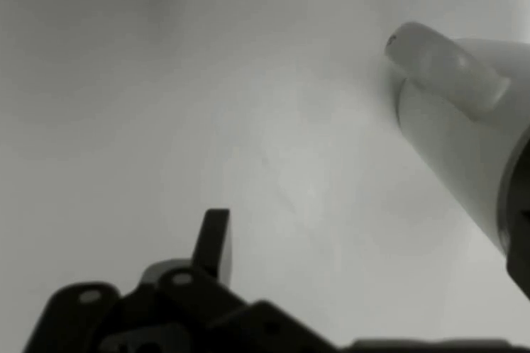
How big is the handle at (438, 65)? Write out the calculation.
Actual size ≈ 4.3 cm
Opposite edges: (391, 35), (498, 102)
Size in the image = √((498 − 391)² + (102 − 35)²) = 126 px
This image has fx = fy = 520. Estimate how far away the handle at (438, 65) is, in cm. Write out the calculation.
Distance = focal length × actual size ÷ size in the image = 520 × 4.3 ÷ 126 = 17.7 cm
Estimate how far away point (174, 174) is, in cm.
28.2
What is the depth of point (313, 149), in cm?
28.4
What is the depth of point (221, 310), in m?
0.10
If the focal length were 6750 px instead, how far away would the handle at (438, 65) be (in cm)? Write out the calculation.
Distance = focal length × actual size ÷ size in the image = 6750 × 4.3 ÷ 126 = 230.4 cm
